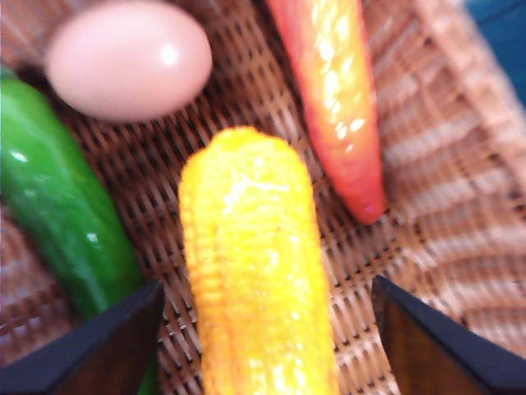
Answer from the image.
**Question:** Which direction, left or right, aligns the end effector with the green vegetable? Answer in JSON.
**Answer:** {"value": "left"}

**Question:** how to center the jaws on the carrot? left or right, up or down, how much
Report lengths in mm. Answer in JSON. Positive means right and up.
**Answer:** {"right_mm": 25, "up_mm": 56}

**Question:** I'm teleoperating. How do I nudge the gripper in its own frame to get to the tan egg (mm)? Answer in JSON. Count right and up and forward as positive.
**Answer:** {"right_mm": -52, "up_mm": 70, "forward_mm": 40}

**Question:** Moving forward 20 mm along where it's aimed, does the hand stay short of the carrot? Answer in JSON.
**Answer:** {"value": true}

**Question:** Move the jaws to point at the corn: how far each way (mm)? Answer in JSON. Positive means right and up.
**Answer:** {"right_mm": -5, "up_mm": 8}

